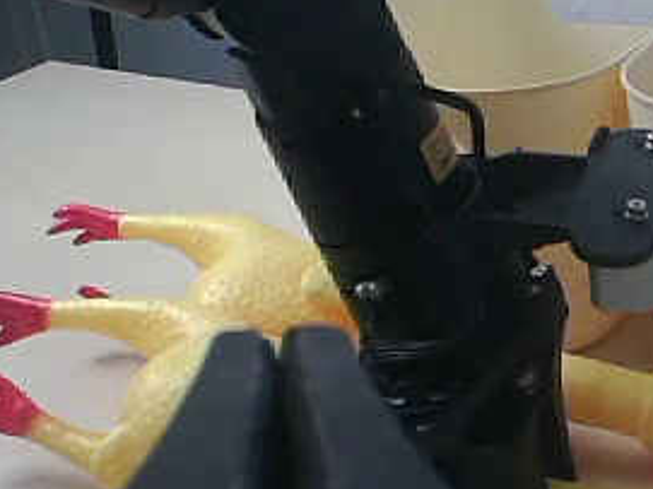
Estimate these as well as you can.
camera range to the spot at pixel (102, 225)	60.4 cm
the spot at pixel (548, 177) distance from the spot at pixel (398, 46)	6.9 cm
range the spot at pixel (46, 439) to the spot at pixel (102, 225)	11.5 cm
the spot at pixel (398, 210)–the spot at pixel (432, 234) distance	1.3 cm
